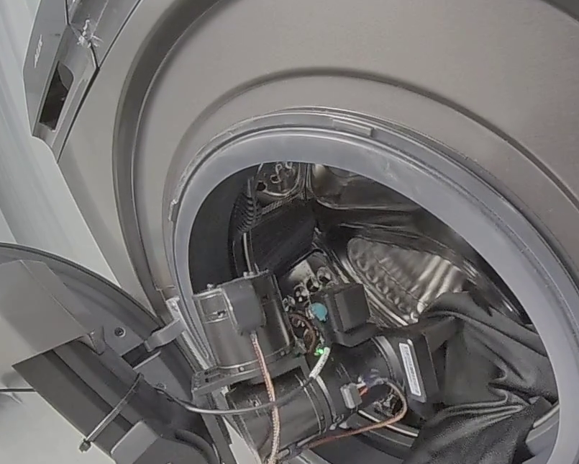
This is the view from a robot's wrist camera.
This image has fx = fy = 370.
(1) Point (350, 137) is how far from the camera? (Unit: cm) Leave out the unit.
Solution: 15.0
(2) Point (523, 271) is how far from the camera? (Unit: cm) Leave out the unit.
Solution: 12.1
(3) Point (370, 265) is how far from the camera? (Unit: cm) Leave out the unit.
Solution: 57.0
(4) Point (511, 166) is how far from the camera? (Unit: cm) Leave out the unit.
Solution: 11.5
(5) Point (92, 92) is how far from the camera? (Unit: cm) Leave out the unit.
Solution: 26.8
(6) Point (182, 118) is how far from the camera? (Unit: cm) Leave out the unit.
Solution: 22.6
